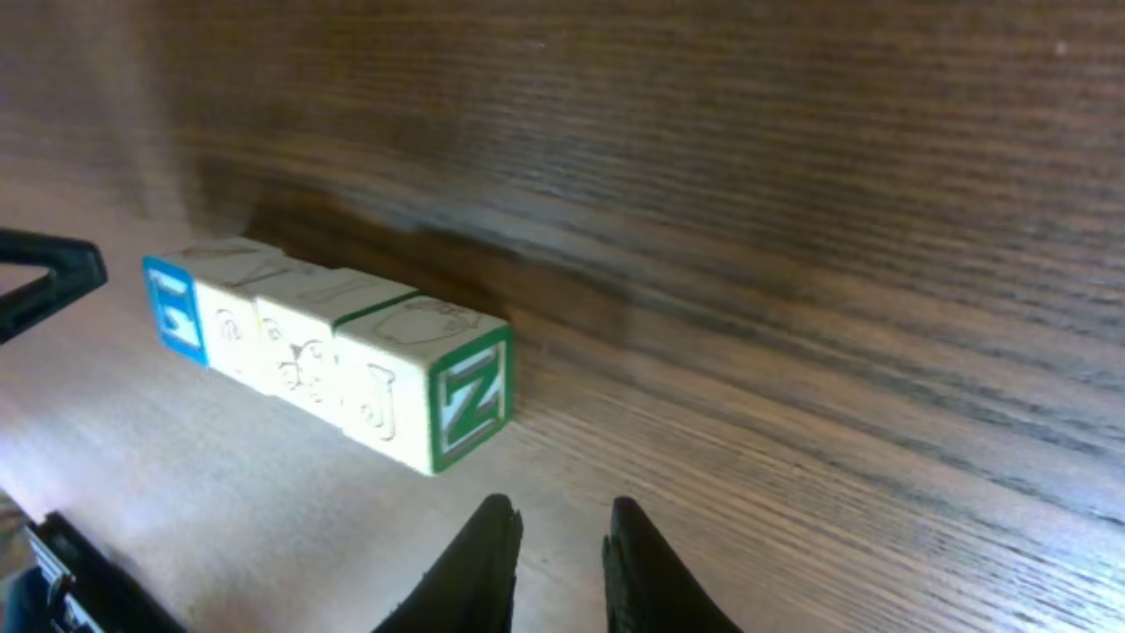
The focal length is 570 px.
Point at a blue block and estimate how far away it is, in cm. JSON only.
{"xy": [169, 282], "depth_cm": 16.7}
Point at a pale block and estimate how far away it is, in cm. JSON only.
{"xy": [428, 361], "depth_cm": 11.9}
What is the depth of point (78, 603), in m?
0.420
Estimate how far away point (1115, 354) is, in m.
0.081
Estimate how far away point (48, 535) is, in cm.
47.9
